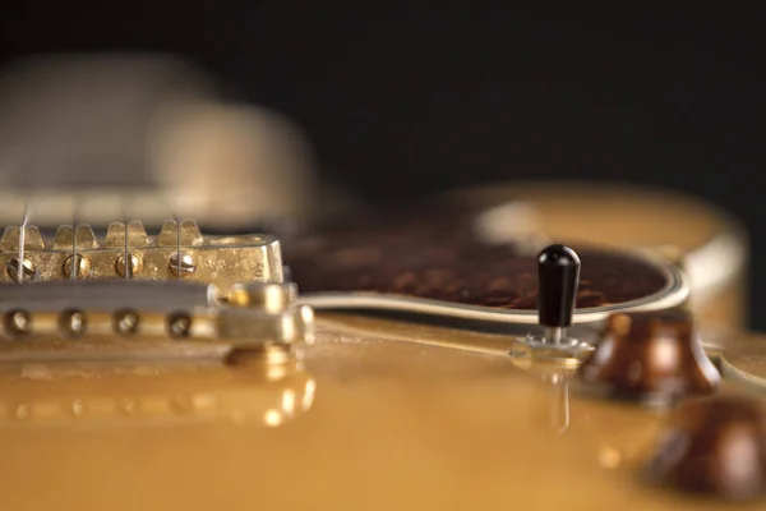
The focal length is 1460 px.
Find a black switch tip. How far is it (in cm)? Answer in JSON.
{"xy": [557, 285], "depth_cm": 29.5}
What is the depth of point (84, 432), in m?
0.25
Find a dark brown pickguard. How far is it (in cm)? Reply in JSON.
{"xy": [448, 262], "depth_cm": 38.2}
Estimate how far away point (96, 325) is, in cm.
28.5
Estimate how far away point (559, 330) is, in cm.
29.8
